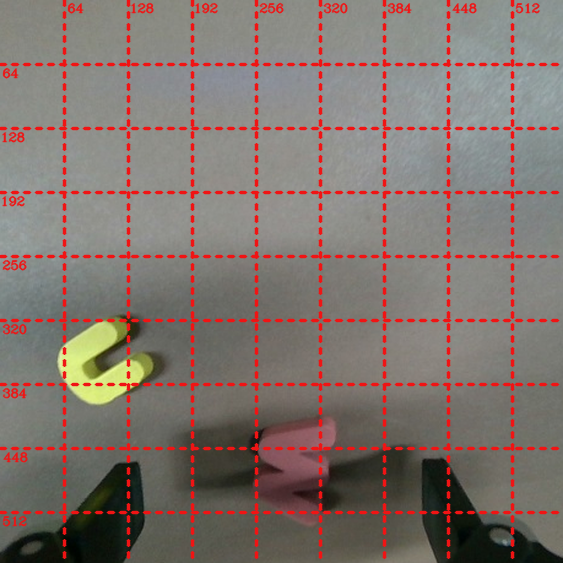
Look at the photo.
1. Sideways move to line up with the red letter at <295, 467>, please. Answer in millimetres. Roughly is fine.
5 mm right.
